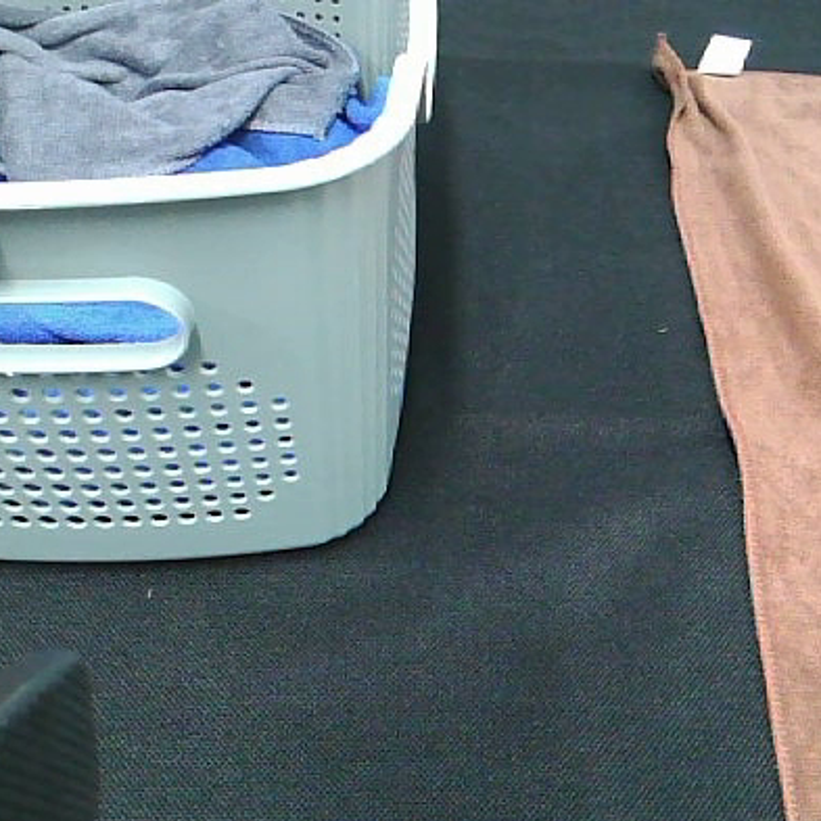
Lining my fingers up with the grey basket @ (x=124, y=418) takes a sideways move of 115 mm left.
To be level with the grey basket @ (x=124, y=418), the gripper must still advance 231 mm.
